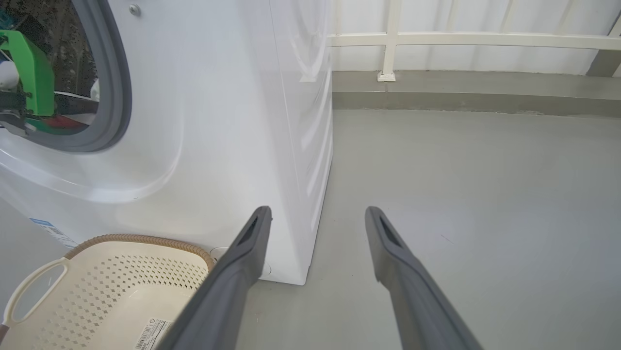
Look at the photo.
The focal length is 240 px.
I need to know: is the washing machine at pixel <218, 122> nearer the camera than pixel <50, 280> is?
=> Yes.
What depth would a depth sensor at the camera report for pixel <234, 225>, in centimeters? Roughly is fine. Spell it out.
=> Thirty-four centimetres.
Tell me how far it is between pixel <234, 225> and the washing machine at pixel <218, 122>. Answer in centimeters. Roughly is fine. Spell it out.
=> Sixteen centimetres.
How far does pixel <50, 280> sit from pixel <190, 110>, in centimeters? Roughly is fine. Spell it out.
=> Forty-two centimetres.
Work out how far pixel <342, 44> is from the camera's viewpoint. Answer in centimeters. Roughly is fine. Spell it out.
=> Ninety-nine centimetres.
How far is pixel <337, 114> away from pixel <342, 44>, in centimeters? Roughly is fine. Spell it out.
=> Twenty-nine centimetres.
